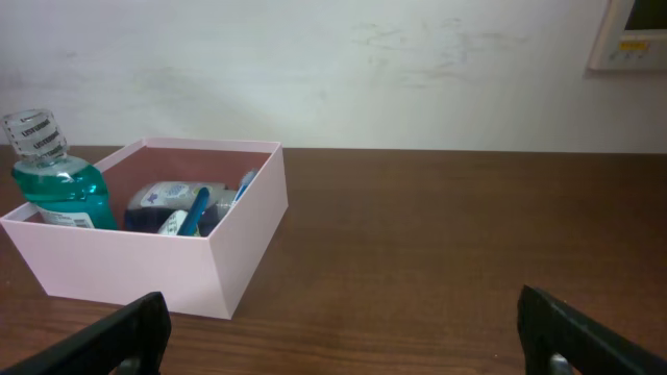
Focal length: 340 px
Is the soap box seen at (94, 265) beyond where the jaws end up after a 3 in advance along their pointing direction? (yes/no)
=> Yes
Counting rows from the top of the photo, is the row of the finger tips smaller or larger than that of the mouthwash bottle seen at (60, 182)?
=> Larger
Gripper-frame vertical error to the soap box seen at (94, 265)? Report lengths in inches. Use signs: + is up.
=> -4.3
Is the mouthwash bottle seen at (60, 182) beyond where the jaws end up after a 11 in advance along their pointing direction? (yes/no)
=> No
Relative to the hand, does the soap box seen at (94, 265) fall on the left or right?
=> left
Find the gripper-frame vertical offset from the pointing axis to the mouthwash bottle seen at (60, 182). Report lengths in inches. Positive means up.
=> -1.4
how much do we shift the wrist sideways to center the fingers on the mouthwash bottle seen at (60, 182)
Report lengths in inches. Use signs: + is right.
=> -8.4
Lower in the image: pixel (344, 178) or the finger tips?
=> The finger tips
